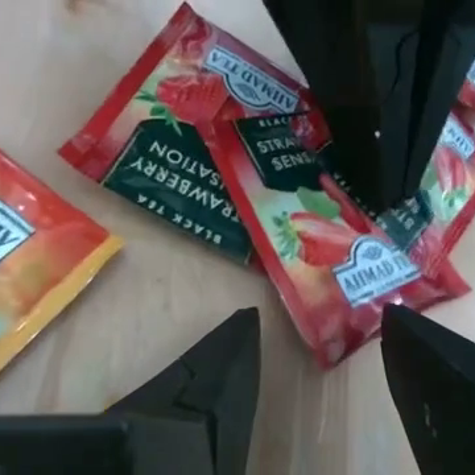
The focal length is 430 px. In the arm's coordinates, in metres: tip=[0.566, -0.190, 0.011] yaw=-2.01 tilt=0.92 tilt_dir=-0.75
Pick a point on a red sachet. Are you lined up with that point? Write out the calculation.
Red sachet: at (359, 264)
Going straight down, the gripper lands at: (315, 317)
Gap right in the picture: about 0.014 m
Gap up in the picture: about 0.017 m
Picture right, in the arm's axes = (cos(yaw), sin(yaw)) = (cos(-2.01), sin(-2.01)) = (-0.425, -0.905)
Picture up, in the arm's axes = (-sin(yaw), cos(yaw)) = (0.905, -0.425)
Move = gap right * picture right + gap up * picture up = 0.014 * (-0.425, -0.905) + 0.017 * (0.905, -0.425) = (0.009, -0.020) m
New position = tip + move = (0.566, -0.190) + (0.009, -0.020) = (0.575, -0.210) m
Distance to move = sqrt(0.009^2 + (-0.020)^2) = 0.022 m
Lined up (within 0.02 m)? 0.022 >= 0.02, so no
